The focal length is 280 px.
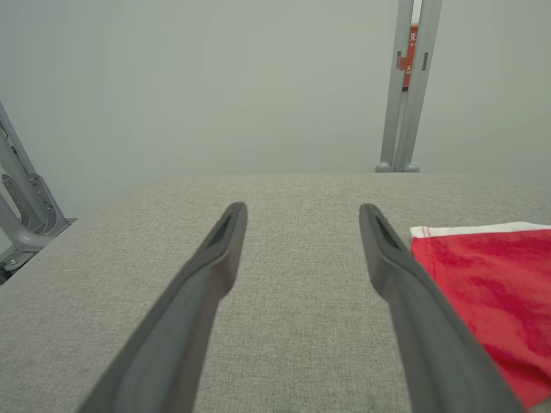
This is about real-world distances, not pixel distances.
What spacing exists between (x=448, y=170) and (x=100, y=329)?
773 mm

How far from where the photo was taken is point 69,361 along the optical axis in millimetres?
206

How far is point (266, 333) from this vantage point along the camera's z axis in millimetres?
205

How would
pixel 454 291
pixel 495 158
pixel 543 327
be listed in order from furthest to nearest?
pixel 495 158 > pixel 454 291 > pixel 543 327

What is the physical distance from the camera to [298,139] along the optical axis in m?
0.707

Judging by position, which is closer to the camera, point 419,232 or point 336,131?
point 419,232

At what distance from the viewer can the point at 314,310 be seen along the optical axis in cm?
21.5

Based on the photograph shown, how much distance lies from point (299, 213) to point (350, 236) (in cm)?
6.9

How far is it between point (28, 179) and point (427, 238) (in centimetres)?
105.4

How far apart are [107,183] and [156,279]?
70.8 centimetres

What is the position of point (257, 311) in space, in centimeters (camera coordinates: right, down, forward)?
(-1.3, 8.1, 22.1)

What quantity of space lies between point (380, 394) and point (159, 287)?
0.628 feet

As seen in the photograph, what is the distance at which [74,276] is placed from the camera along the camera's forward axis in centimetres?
28.1

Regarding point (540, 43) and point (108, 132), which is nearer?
point (540, 43)

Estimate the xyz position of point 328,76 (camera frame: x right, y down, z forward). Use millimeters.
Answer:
(120, -296, 617)

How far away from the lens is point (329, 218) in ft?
1.003

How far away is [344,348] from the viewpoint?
7.44 inches

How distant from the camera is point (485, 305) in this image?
18.7cm

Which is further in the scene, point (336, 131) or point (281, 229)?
point (336, 131)

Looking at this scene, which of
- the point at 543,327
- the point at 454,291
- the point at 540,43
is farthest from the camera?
the point at 540,43

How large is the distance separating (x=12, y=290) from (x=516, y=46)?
35.32 inches

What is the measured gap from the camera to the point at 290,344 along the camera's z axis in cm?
19.6

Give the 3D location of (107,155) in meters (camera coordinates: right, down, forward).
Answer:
(-0.459, -0.142, 0.789)
